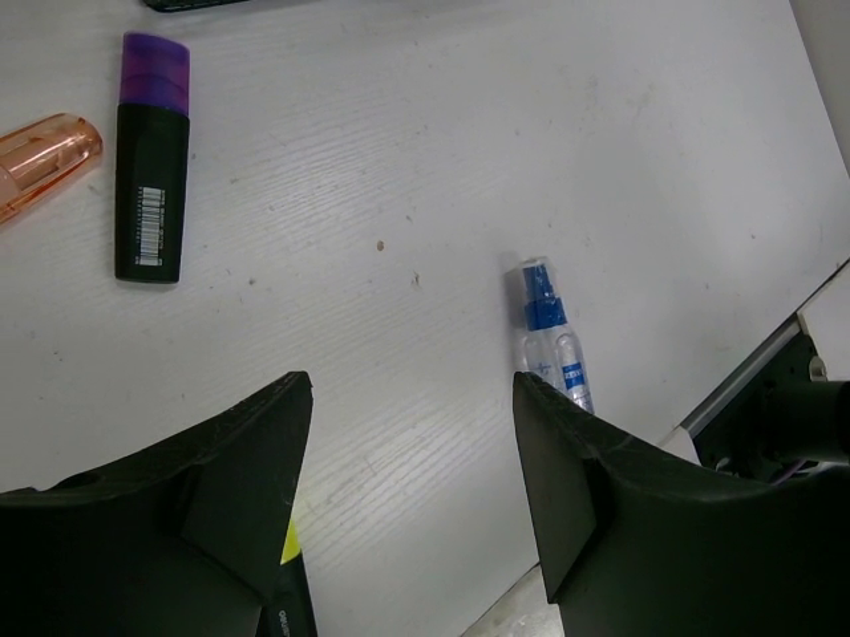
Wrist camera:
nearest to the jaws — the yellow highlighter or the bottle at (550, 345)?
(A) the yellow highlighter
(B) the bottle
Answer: (A)
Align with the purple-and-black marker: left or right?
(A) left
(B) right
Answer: (A)
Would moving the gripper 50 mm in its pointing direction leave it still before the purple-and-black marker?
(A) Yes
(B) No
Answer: (A)
